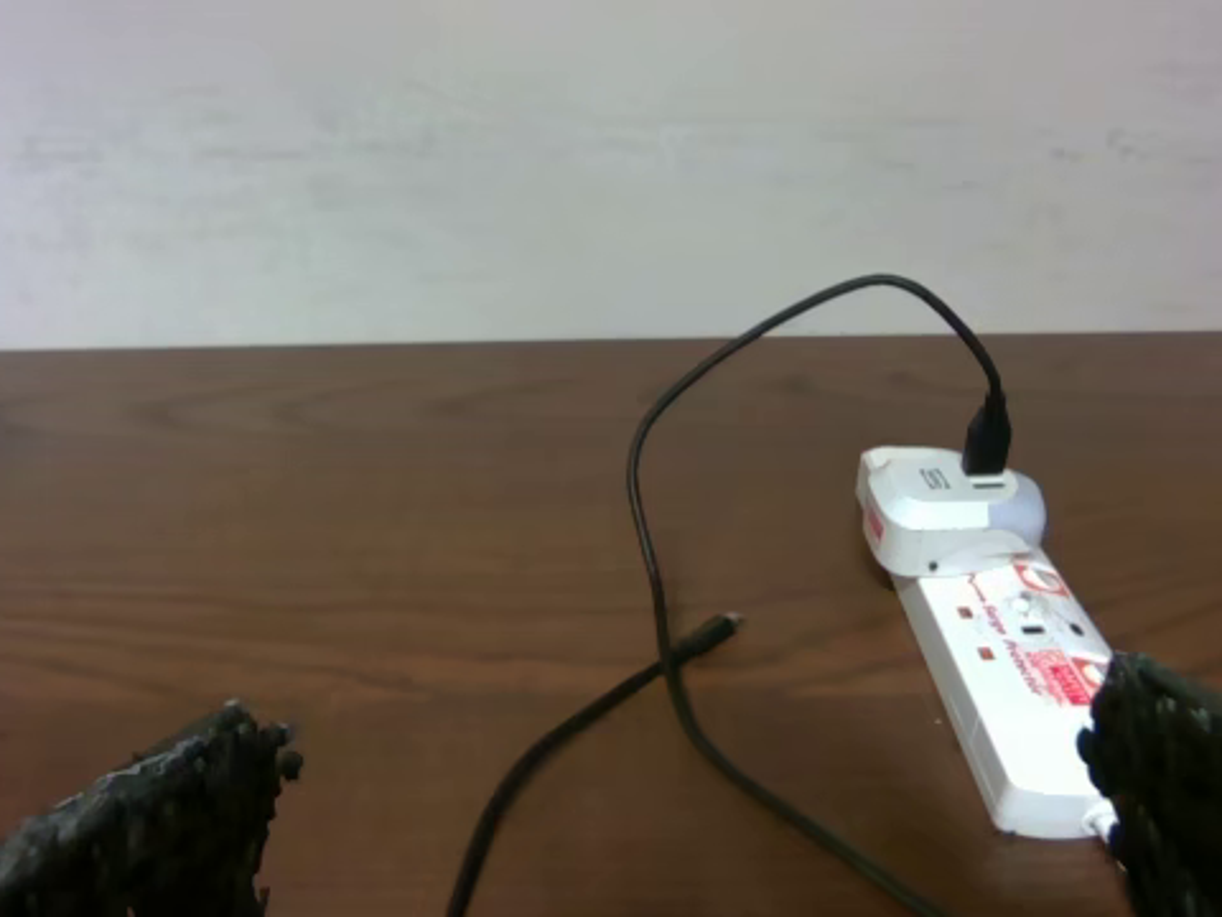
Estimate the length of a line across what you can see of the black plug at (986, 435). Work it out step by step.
Real span ≈ 3.2 cm
Opposite edges: (986, 398), (986, 475)
Span in pixels = 475 - 398 = 77 px
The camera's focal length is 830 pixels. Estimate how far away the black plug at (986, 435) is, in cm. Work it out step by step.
Depth = focal length × real span / span in pixels = 830 × 3.2 / 77 = 34.5 cm
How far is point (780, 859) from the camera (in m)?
0.260
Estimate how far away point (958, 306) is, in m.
0.596
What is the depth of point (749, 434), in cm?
49.2
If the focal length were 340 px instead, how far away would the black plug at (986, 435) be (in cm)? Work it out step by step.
Depth = focal length × real span / span in pixels = 340 × 3.2 / 77 = 14.1 cm
